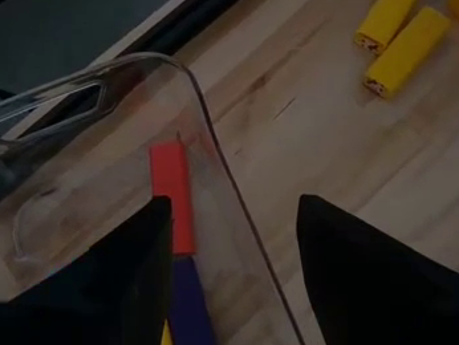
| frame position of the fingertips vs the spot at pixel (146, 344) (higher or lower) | higher |
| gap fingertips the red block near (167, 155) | 190mm |
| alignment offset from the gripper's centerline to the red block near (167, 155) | left 34mm; down 53mm |
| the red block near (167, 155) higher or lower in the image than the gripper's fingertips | higher |
